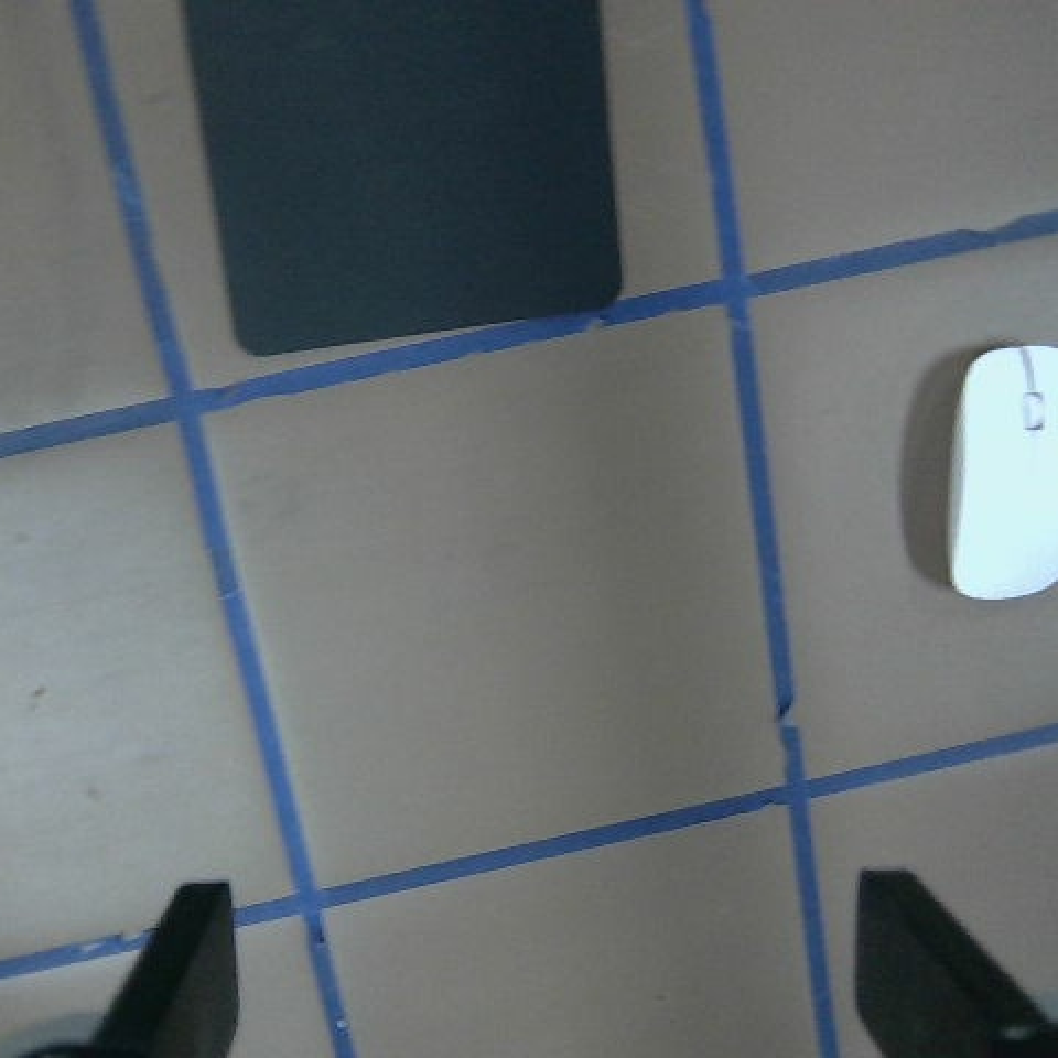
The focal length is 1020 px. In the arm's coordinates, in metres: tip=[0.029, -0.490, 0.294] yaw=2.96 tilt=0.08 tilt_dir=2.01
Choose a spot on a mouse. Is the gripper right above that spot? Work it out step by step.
Mouse: pixel (1023, 430)
Where the gripper would land: (460, 554)
Gap right in the image ≈ 0.242 m
Gap up in the image ≈ 0.054 m
Image right, in the arm's axes = (cos(yaw), sin(yaw)) = (cos(2.96), sin(2.96)) = (-0.984, 0.181)
Image up, in the arm's axes = (-sin(yaw), cos(yaw)) = (-0.181, -0.984)
Move = gap right * image right + gap up * image up = 0.242 * (-0.984, 0.181) + 0.054 * (-0.181, -0.984) = (-0.248, -0.009) m
New position = tip + move = (0.029, -0.490) + (-0.248, -0.009) = (-0.219, -0.499) m
Length of the move = sqrt((-0.248)^2 + (-0.009)^2) = 0.248 m
Lined up (within 0.02 m)? 0.248 >= 0.02, so no
